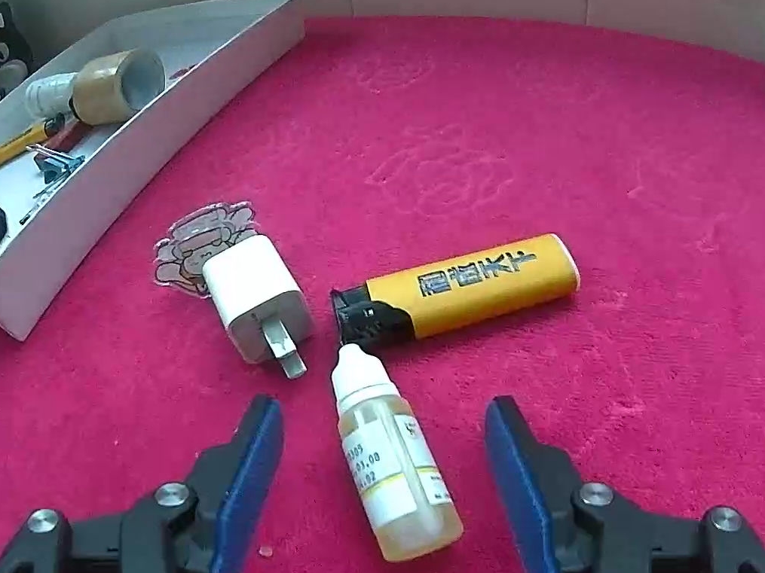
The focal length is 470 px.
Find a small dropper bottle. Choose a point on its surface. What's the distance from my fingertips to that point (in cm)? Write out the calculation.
Where the fingertips would meet: pixel (388, 408), depth ≈ 12.9 cm
Small dropper bottle: pixel (396, 467), depth ≈ 10.2 cm
Forward = object depth - fingertip depth = 10.2 - 12.9 = -2.7 cm
Right of the fingertips ≈ 0.2 cm
Down from the fingertips ≈ 0.7 cm
Distance = sqrt(forward^2 + right^2 + down^2) = sqrt((-2.7)^2 + 0.2^2 + 0.7^2) = 2.8 cm
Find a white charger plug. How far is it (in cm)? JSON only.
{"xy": [259, 297], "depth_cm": 13.1}
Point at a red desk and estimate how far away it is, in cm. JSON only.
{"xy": [690, 414], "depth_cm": 11.5}
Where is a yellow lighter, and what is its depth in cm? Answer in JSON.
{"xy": [463, 286], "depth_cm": 14.1}
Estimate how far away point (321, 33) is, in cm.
33.2
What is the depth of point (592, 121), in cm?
21.3
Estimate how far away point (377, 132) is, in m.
0.224
